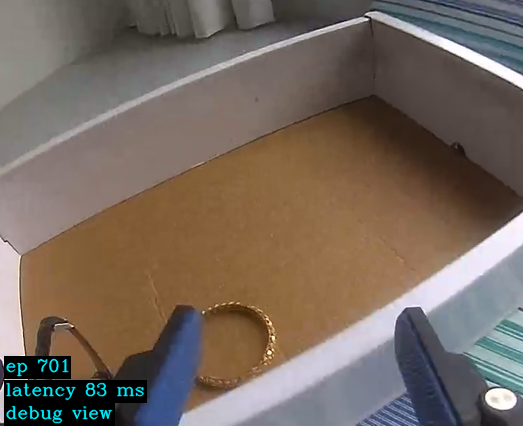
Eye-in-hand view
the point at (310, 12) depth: 68.9 centimetres
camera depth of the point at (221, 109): 41.6 centimetres
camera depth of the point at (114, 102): 62.8 centimetres
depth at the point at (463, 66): 32.7 centimetres
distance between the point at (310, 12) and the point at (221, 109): 38.9 centimetres
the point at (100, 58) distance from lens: 79.7 centimetres
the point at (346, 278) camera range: 31.2 centimetres
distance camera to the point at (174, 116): 39.7 centimetres
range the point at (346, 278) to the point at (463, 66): 20.8 centimetres
